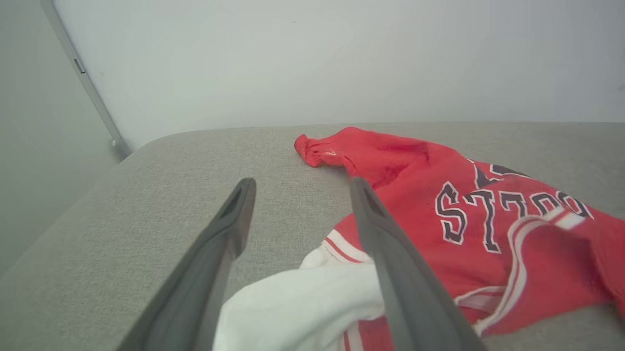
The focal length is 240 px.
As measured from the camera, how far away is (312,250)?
20.9 centimetres

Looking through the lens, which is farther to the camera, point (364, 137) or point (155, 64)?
point (155, 64)

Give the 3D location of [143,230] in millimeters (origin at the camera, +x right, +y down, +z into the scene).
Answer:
(-178, 66, 251)

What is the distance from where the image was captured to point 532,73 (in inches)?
21.79

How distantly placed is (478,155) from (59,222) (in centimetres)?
55.6

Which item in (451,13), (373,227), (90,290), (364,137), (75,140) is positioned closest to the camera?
(373,227)

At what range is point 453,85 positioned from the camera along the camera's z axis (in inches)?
22.73

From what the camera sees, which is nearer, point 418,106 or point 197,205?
point 197,205

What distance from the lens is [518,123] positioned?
40.9 cm

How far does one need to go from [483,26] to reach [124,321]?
75.4 centimetres

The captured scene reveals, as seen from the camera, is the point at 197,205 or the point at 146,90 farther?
the point at 146,90

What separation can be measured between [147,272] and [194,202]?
0.088 metres

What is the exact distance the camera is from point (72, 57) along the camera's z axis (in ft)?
1.814

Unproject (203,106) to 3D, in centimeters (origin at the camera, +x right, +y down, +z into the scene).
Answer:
(-28.9, -16.9, 64.3)

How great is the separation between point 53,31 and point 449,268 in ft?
2.826

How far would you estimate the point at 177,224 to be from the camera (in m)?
0.253

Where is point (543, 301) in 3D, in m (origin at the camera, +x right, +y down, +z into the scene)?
(0.168, 0.096, 0.161)

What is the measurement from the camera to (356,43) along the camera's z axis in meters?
0.534

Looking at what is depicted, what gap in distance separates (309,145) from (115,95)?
627mm

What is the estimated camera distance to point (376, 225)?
0.078 meters

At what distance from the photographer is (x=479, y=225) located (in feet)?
0.701

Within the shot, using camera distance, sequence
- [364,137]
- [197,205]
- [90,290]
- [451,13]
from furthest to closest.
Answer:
[451,13] → [364,137] → [197,205] → [90,290]

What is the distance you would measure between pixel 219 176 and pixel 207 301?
0.273 meters
